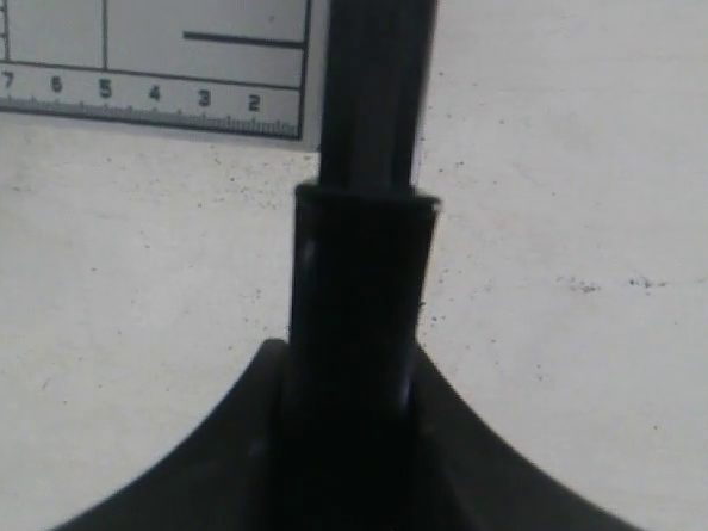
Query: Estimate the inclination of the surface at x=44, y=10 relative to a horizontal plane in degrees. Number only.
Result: 0
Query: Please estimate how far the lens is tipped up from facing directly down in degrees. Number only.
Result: 19
